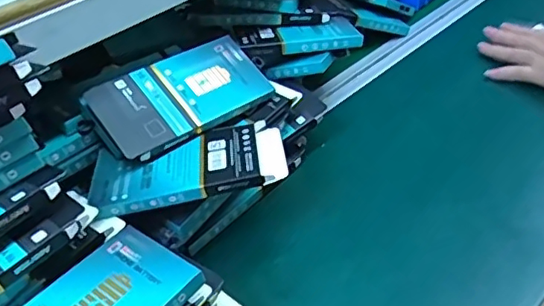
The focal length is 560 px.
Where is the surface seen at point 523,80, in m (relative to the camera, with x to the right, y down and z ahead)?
(0.286, -0.082, 0.609)

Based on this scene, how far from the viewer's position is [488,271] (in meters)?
0.467

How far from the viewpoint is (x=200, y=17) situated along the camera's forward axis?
603 millimetres

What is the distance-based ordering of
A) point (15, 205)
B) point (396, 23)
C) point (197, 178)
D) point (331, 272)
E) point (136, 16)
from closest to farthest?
1. point (15, 205)
2. point (197, 178)
3. point (331, 272)
4. point (396, 23)
5. point (136, 16)

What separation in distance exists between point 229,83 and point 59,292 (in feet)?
0.735

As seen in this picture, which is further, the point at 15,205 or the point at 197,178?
the point at 197,178

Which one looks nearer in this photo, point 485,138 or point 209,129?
point 209,129

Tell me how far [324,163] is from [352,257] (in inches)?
4.59

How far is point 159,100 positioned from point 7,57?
0.520 ft

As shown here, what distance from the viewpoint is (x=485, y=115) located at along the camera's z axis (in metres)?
0.590

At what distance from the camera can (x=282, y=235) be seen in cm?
52.9

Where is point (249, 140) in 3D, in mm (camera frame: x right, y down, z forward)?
(-18, -11, 476)

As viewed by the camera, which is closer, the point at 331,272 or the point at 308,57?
the point at 331,272

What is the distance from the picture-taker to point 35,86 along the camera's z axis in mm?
367

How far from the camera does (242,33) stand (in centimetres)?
60.6

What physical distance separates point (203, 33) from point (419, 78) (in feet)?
0.881

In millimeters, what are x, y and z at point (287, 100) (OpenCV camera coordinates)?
(16, -51, 535)

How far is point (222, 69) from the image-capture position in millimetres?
522

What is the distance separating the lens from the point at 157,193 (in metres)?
0.445

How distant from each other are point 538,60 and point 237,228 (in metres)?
0.379

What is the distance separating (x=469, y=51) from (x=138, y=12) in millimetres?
789

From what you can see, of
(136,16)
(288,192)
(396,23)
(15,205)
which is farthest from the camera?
(136,16)

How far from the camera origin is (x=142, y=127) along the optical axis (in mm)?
471
